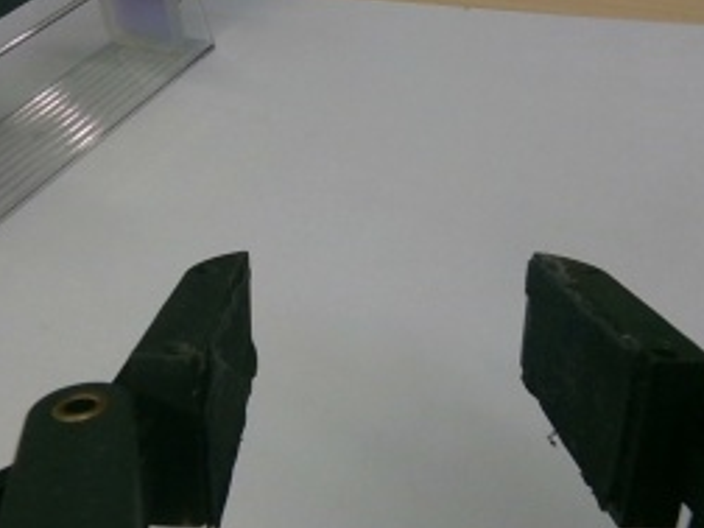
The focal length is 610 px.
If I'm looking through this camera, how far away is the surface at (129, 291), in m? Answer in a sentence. From the viewpoint of this photo, the surface at (129, 291) is 0.270 meters away.
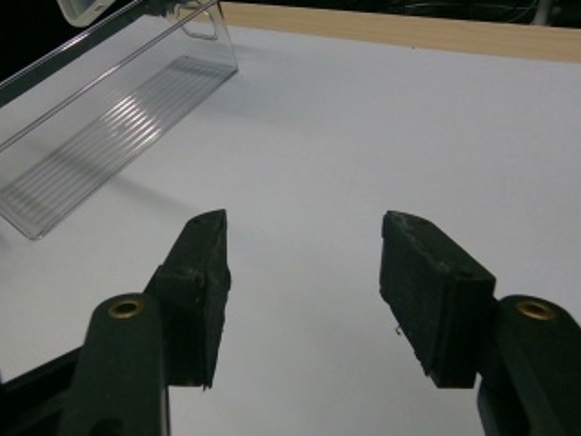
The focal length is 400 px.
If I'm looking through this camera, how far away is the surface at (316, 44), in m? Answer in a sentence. From the viewpoint of this photo, the surface at (316, 44) is 0.403 meters away.
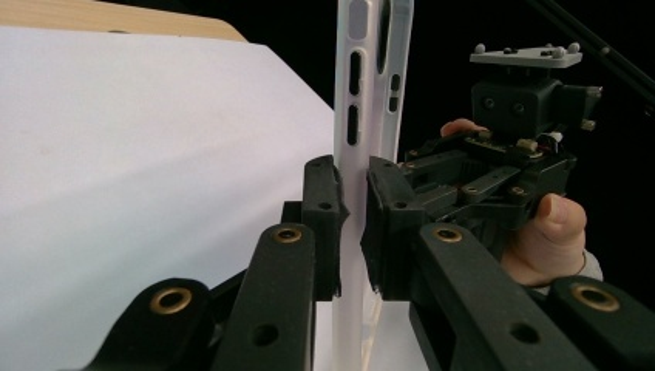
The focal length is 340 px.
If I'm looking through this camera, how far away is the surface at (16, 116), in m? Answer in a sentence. From the viewpoint of this photo, the surface at (16, 116) is 0.247 meters away.
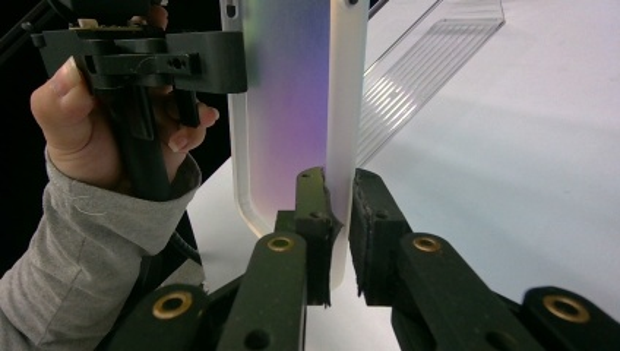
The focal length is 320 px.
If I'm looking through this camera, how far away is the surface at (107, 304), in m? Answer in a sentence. From the viewpoint of this photo, the surface at (107, 304) is 0.277 meters away.
